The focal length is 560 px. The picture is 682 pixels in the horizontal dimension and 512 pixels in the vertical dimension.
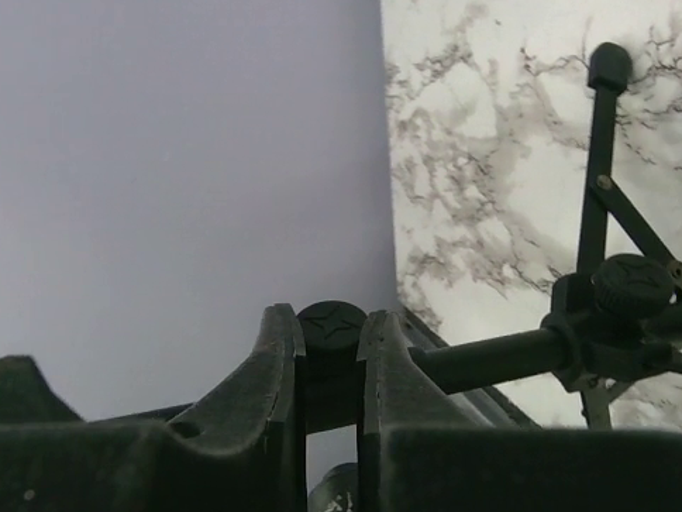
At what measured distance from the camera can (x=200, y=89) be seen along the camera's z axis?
53.7 centimetres

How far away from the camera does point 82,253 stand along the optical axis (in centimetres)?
54.8

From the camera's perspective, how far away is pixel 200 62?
1.746ft

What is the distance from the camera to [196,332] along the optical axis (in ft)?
1.940

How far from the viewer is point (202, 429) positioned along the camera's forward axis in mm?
74

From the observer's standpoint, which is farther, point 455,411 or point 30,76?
point 30,76

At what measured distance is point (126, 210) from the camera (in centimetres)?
54.8

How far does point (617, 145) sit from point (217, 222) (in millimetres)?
416

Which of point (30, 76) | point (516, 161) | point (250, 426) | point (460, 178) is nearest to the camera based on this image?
point (250, 426)

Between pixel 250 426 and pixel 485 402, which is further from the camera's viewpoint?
pixel 485 402

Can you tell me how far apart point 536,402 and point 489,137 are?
0.168 m

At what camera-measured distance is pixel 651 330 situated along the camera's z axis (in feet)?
0.534

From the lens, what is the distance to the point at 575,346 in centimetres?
16.0

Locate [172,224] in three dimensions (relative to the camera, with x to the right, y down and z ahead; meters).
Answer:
(-0.168, -0.031, 0.561)

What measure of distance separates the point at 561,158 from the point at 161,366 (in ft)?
1.531

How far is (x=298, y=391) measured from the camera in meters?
0.093

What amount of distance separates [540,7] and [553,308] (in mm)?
180

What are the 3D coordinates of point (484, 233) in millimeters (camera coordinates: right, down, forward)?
(97, -15, 373)

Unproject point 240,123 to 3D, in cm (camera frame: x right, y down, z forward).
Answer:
(-9.9, -13.1, 55.2)

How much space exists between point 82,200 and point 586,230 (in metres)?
0.483

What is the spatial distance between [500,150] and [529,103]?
0.041 metres

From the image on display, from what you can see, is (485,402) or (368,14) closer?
(485,402)

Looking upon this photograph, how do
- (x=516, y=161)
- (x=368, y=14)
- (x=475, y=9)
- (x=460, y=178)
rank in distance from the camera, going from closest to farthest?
(x=516, y=161) < (x=475, y=9) < (x=460, y=178) < (x=368, y=14)
